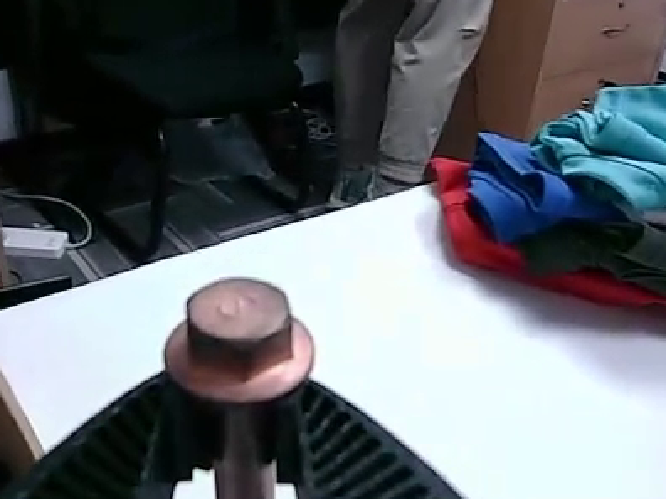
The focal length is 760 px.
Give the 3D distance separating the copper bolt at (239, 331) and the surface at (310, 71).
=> About 269 centimeters.
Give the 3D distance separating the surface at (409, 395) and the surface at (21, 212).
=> About 179 centimeters.
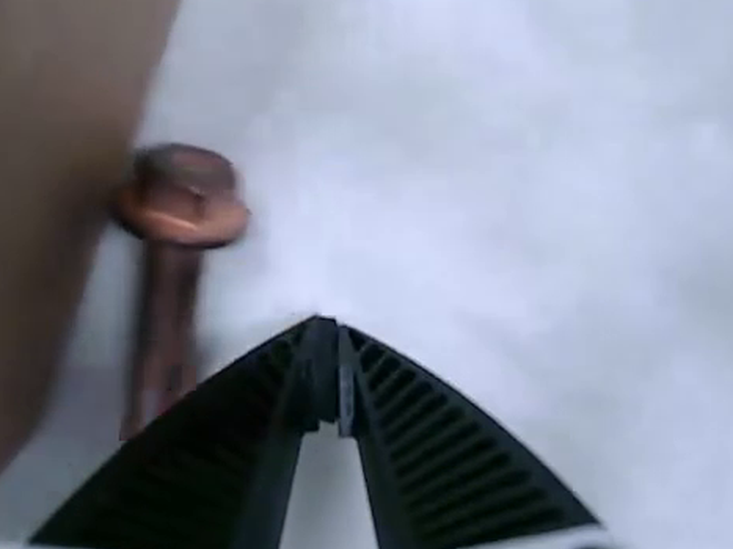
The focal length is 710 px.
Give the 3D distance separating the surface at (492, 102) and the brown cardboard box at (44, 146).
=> About 7 centimeters.
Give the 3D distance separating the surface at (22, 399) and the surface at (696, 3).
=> About 13 centimeters.
